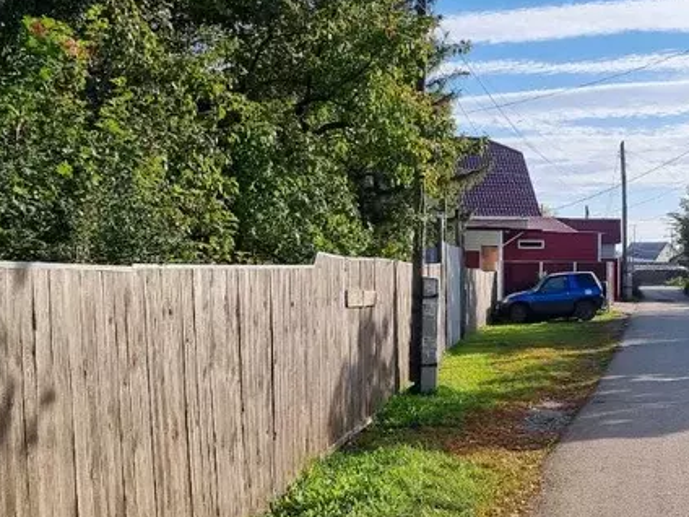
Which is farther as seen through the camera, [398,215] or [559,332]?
[559,332]

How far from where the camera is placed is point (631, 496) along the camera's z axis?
27.1ft

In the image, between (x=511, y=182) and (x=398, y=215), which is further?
(x=511, y=182)

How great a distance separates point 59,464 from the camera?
4637 millimetres

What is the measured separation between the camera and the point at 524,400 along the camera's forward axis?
47.0ft

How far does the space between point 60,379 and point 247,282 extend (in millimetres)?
2807

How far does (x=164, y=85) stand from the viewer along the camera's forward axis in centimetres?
1123

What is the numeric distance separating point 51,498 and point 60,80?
4.85 metres

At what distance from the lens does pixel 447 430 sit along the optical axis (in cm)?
1162

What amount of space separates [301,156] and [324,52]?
191 cm

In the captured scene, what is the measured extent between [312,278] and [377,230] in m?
8.45

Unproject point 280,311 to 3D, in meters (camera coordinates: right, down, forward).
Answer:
(-0.47, 0.40, 8.32)

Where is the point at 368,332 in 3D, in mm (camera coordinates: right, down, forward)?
(271, 822, 12154)

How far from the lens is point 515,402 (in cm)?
1413

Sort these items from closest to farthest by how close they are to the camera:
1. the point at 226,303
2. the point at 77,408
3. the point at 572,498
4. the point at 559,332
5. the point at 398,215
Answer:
the point at 77,408
the point at 226,303
the point at 572,498
the point at 398,215
the point at 559,332

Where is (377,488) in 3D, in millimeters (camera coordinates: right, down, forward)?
(252, 1710, 8113)

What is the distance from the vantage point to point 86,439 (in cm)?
490

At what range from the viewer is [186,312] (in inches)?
244

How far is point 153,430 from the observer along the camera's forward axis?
18.5 feet

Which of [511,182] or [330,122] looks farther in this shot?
[511,182]

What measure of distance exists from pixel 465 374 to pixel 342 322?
6.87m

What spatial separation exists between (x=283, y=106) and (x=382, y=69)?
1.86 metres

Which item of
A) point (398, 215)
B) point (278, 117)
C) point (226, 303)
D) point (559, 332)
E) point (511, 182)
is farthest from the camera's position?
point (511, 182)
